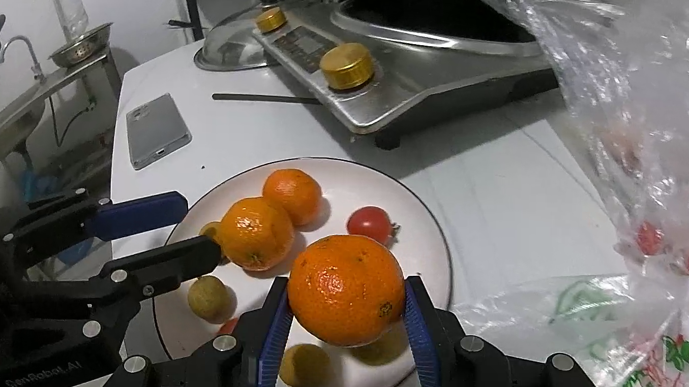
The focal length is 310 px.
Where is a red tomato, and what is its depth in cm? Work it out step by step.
Position in the image: (370, 224)
Edges: (349, 215), (395, 231)
Size in the image = √((395 − 349)² + (231 − 215)²) = 49 px
True size ≈ 3.0 cm
Distance from the camera = focal length × true size ÷ size in the image = 310 × 3.0 ÷ 49 = 19.0 cm
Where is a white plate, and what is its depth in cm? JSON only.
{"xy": [402, 195], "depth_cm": 20.3}
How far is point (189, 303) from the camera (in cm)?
16.1
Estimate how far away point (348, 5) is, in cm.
37.1
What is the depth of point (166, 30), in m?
1.079
